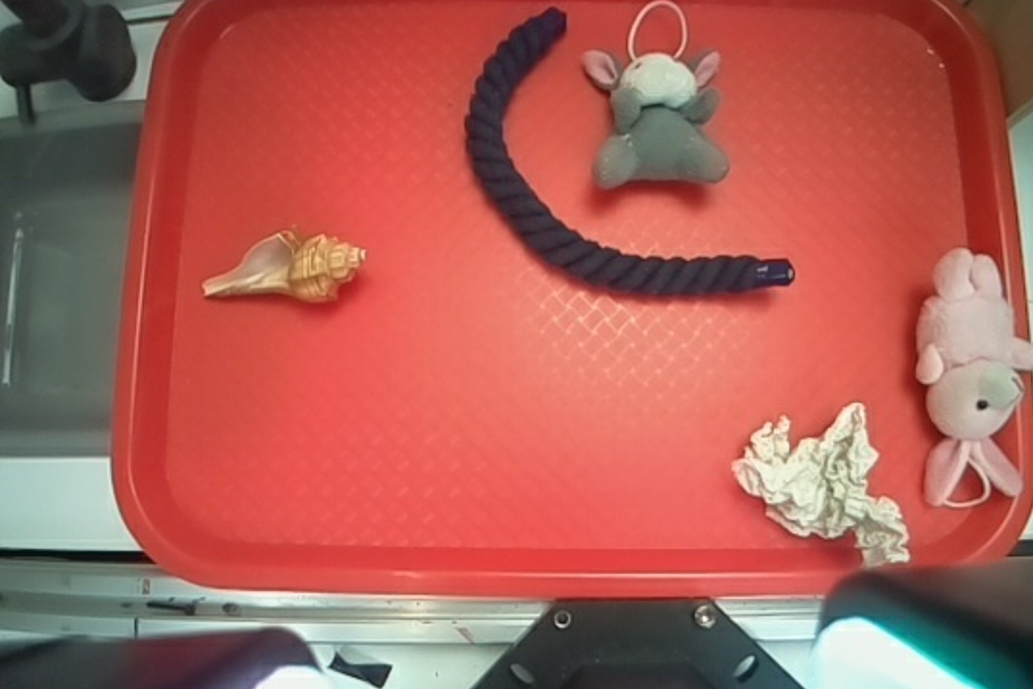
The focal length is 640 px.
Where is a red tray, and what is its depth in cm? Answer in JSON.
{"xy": [538, 536], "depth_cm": 27.8}
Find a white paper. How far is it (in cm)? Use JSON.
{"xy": [820, 482], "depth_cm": 26.7}
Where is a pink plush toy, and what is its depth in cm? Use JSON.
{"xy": [970, 371], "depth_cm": 26.6}
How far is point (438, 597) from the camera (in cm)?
27.6
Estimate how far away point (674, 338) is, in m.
0.288
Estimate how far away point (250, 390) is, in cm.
28.1
